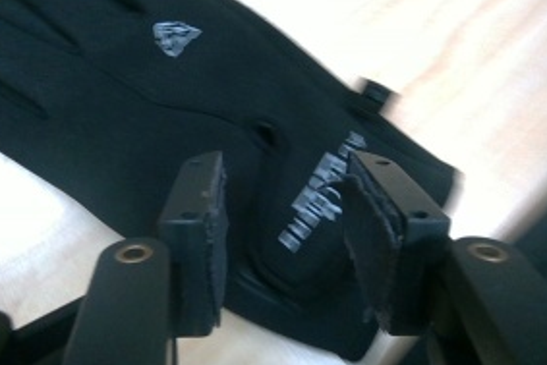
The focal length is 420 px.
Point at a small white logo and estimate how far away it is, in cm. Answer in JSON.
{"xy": [176, 33], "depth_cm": 16.0}
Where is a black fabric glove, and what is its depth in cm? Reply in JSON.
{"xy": [99, 105], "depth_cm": 15.2}
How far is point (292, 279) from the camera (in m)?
0.145
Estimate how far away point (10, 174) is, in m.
0.151
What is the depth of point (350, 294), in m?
0.149
